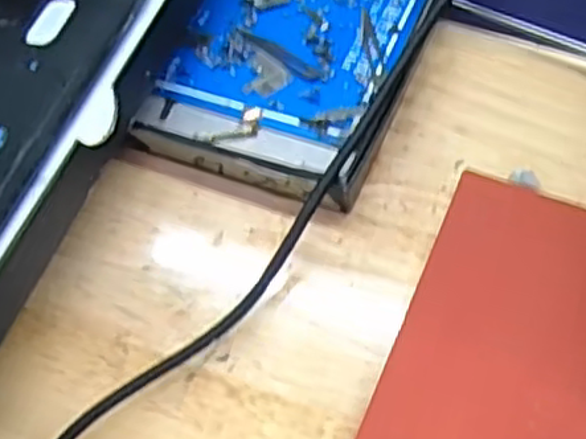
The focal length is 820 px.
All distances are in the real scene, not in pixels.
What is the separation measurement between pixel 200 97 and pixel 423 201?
87 millimetres

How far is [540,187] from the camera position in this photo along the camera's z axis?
0.27 metres

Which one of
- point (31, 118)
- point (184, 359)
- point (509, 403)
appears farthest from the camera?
point (31, 118)

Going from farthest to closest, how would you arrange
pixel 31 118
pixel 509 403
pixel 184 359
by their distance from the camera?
pixel 31 118
pixel 184 359
pixel 509 403

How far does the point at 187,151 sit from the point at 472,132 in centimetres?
9.7

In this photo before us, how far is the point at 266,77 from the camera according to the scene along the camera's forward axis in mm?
293

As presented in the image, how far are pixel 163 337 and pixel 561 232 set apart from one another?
12.9 cm

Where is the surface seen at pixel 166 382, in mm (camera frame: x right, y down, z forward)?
(-36, 48, 248)

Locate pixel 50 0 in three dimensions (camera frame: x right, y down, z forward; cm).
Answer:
(-8.8, -8.1, 31.7)

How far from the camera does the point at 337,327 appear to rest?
0.25 metres

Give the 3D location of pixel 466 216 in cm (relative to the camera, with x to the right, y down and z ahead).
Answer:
(5.6, -0.1, 25.7)

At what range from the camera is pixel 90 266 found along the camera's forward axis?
10.77 inches

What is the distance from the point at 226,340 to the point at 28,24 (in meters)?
0.14

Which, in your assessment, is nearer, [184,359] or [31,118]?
[184,359]

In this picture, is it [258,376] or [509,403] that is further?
[258,376]

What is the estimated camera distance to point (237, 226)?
0.27 m

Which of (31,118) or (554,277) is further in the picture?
(31,118)

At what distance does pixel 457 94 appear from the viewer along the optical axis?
28.7 cm

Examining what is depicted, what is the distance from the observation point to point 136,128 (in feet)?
0.90

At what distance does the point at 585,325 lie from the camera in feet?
0.77

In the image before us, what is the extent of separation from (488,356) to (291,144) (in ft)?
0.32

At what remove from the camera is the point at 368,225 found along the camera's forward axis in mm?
268
